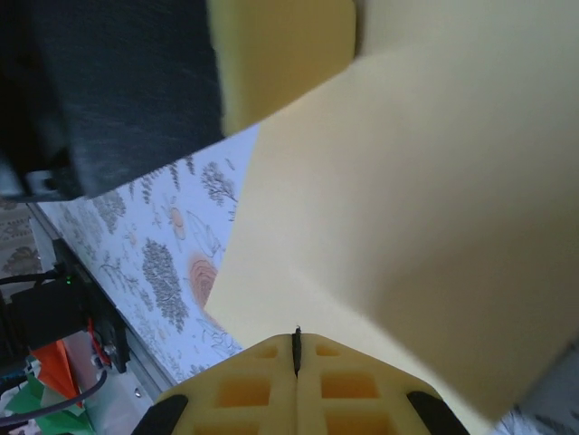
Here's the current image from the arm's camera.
What distance is the paper near (407, 200) from the camera at? Tell me briefly.
Close to 8.8 cm.
Compared with the surface at (278, 323), is the surface at (203, 352) closer to the camera? Reply YES or NO.
NO
Find the distance between the surface at (379, 64) and the camera. Tell me briefly.
Maybe 8.4 cm.
